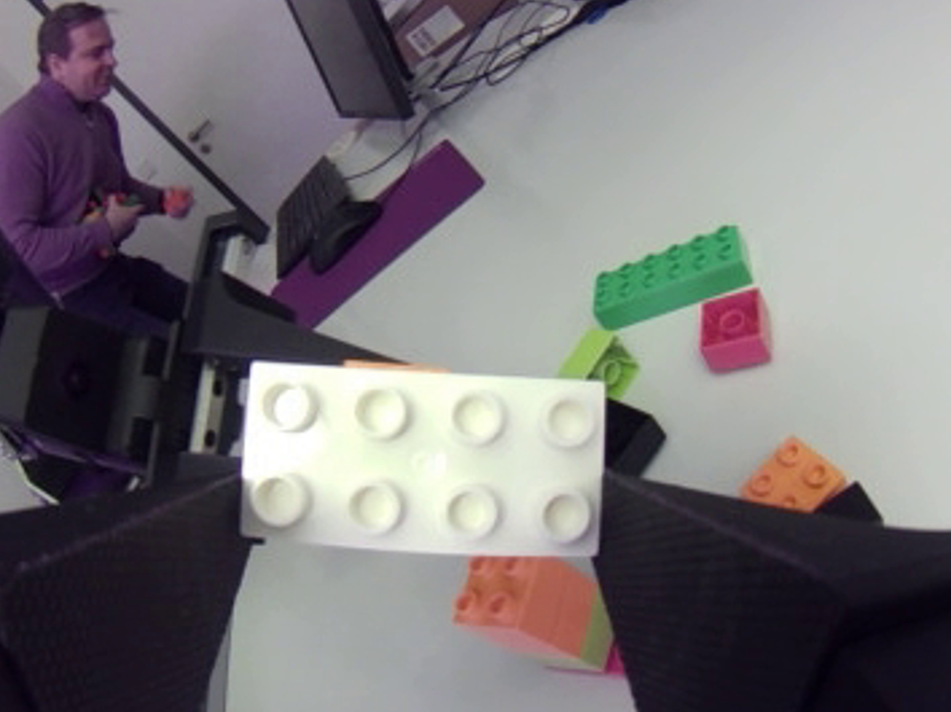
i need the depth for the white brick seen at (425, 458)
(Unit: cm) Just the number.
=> 11.3
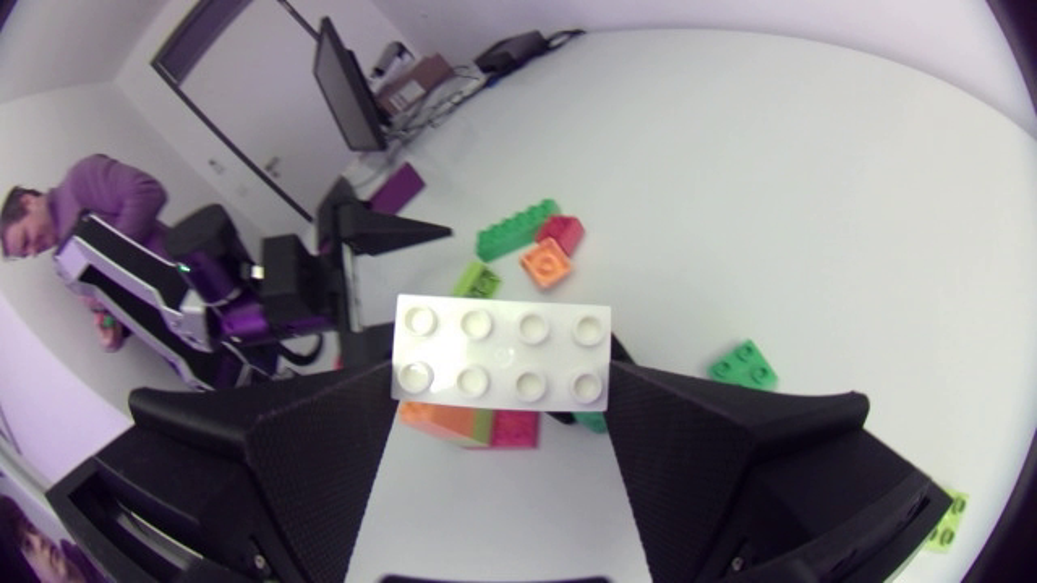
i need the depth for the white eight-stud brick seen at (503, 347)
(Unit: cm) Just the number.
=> 11.3
